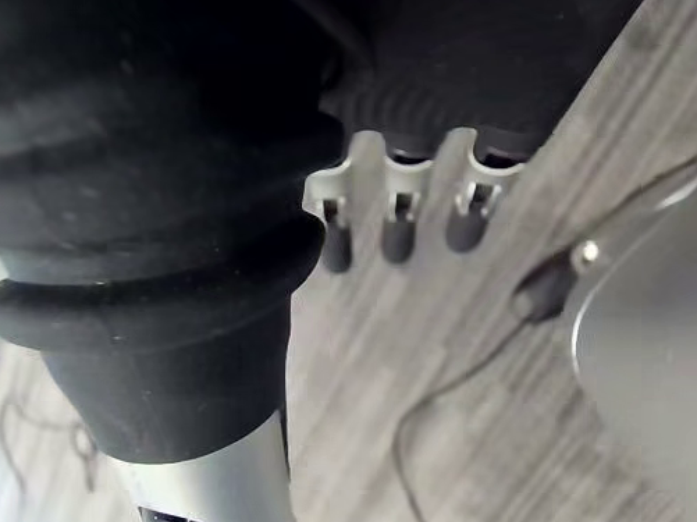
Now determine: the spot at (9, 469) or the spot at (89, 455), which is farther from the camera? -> spot at (9, 469)
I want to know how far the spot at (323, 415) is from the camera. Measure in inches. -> 27.7
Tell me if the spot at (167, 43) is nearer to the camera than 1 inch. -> No
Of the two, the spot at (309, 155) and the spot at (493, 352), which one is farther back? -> spot at (493, 352)
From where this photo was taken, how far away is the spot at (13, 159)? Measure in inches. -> 1.7
